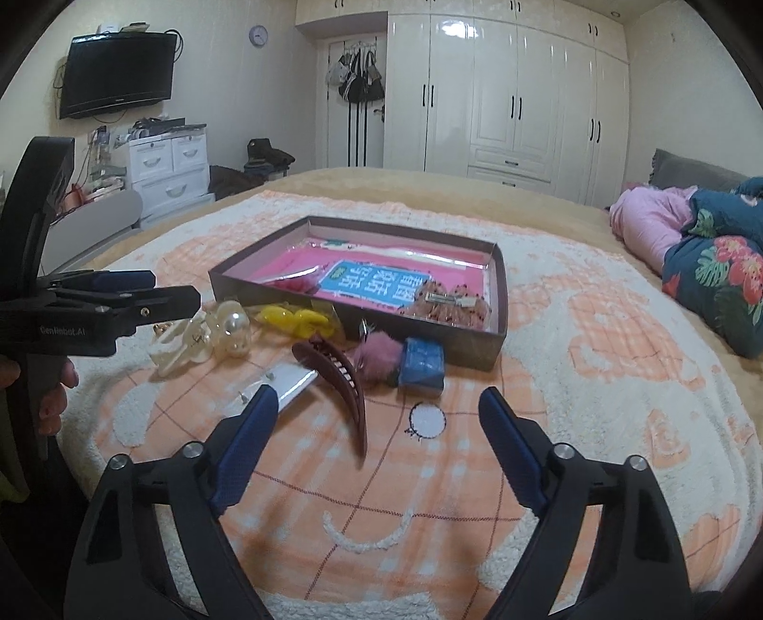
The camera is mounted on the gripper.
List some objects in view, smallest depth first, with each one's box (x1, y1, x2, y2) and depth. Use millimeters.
- blue cube: [398, 338, 445, 395]; 199 mm
- brown banana hair clip: [292, 334, 367, 461]; 201 mm
- shallow gray box: [209, 216, 508, 371]; 224 mm
- yellow hair claw clip: [255, 305, 336, 339]; 232 mm
- brown beaded scrunchie: [399, 280, 490, 330]; 256 mm
- white drawer cabinet: [113, 130, 210, 219]; 1134 mm
- white drawer cabinet: [467, 166, 554, 195]; 2304 mm

